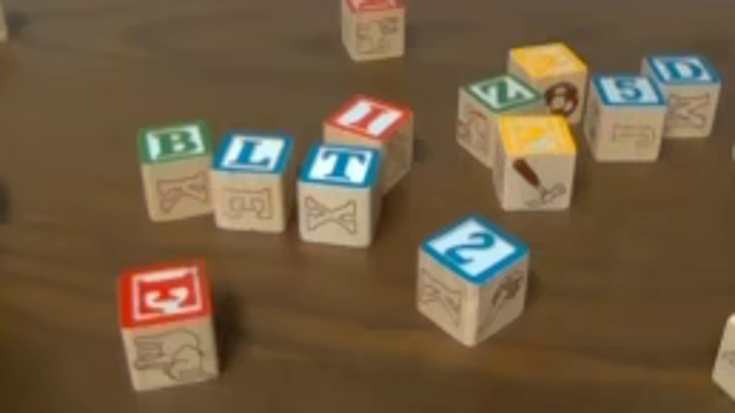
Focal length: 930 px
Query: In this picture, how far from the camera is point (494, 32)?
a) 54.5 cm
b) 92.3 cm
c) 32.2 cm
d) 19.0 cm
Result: a) 54.5 cm
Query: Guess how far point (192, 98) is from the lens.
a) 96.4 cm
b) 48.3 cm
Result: b) 48.3 cm
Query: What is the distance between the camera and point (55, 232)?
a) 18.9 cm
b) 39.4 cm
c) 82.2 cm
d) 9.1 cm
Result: b) 39.4 cm
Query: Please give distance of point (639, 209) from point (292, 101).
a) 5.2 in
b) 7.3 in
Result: b) 7.3 in
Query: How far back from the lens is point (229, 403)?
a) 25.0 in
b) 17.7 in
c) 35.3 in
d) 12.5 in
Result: d) 12.5 in
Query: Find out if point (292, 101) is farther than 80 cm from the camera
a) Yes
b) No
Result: b) No
